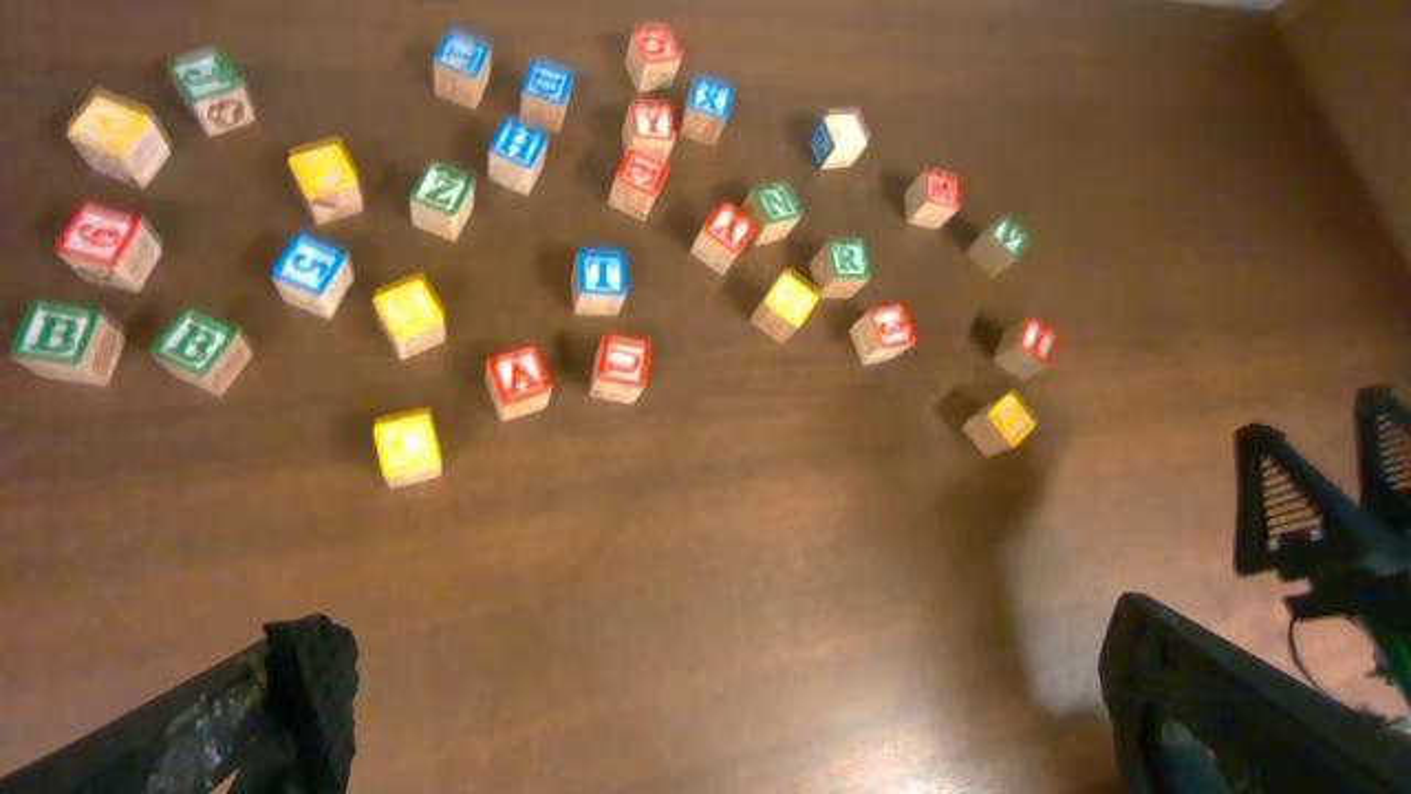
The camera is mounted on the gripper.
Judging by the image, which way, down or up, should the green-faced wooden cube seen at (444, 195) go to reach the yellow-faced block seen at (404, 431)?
down
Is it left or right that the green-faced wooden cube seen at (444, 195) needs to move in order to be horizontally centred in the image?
right
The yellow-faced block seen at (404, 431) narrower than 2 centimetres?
no
